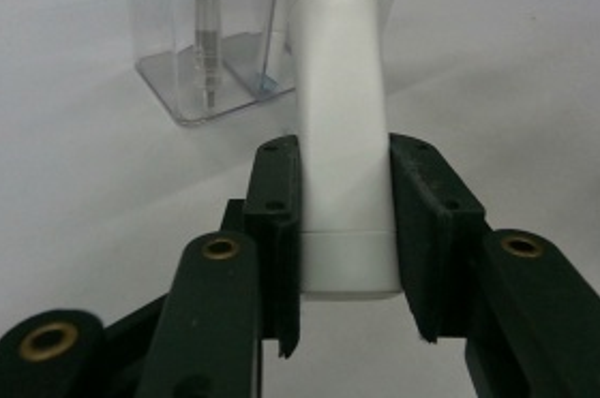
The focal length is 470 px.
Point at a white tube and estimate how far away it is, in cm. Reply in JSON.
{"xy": [339, 99], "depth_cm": 9.2}
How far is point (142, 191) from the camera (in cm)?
18.9
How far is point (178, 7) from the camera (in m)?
0.173
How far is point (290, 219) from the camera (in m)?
0.068
